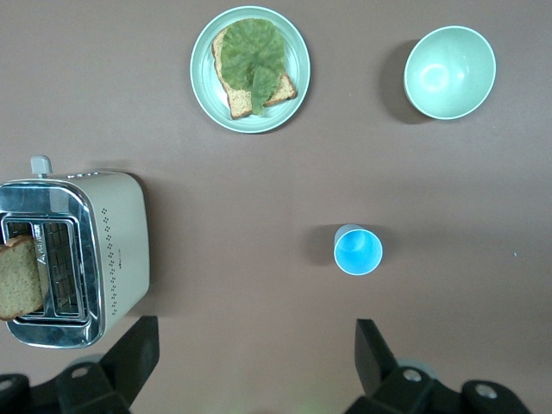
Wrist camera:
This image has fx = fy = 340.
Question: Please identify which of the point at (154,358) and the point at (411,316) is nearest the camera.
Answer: The point at (154,358).

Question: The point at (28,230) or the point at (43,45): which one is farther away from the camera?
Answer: The point at (43,45).

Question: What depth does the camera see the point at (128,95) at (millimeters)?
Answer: Approximately 589 mm.

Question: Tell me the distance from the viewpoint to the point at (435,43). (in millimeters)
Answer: Approximately 525 mm.

